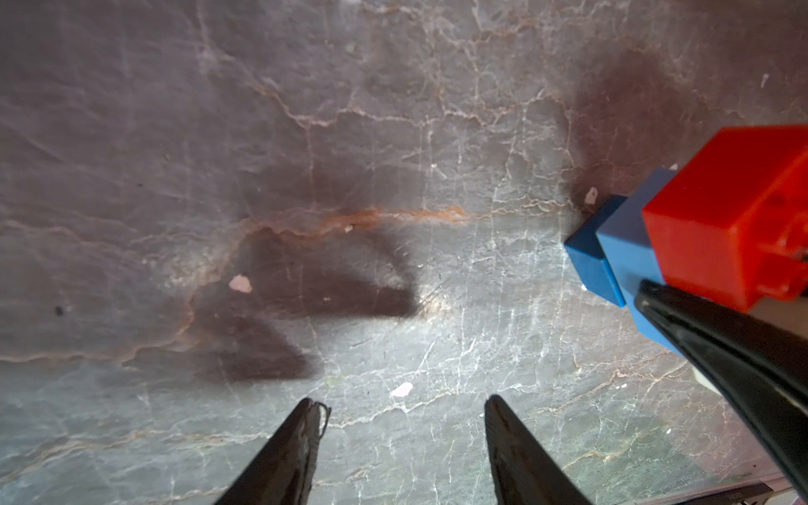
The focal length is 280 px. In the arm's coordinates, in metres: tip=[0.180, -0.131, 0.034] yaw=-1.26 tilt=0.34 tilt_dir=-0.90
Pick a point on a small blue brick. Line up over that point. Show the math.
Small blue brick: at (582, 246)
Spot straight below the gripper: (382, 360)
Gap right in the picture ≈ 0.087 m
Gap up in the picture ≈ 0.040 m
Picture right, in the arm's axes = (cos(yaw), sin(yaw)) = (cos(-1.26), sin(-1.26)) = (0.306, -0.952)
Picture up, in the arm's axes = (-sin(yaw), cos(yaw)) = (0.952, 0.306)
Move = gap right × picture right + gap up × picture up = 0.087 × (0.306, -0.952) + 0.040 × (0.952, 0.306) = (0.065, -0.071) m
Goal = tip + move = (0.180, -0.131) + (0.065, -0.071) = (0.245, -0.202) m
Distance to move = √(0.065² + (-0.071)²) = 0.096 m
Lined up already (within 0.02 m)? 0.096 ≥ 0.02, so no
